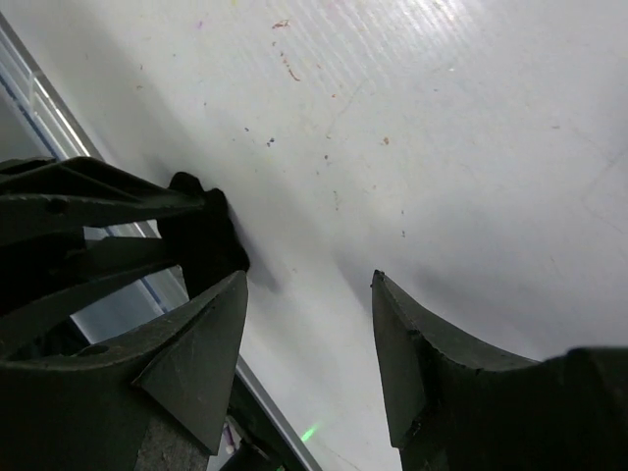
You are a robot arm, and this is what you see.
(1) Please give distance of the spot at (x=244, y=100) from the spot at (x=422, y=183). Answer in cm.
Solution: 9.4 cm
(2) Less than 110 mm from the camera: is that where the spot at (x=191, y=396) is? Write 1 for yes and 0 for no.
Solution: 1
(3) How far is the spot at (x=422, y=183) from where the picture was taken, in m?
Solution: 0.145 m
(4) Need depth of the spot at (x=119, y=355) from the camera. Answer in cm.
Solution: 7.1 cm
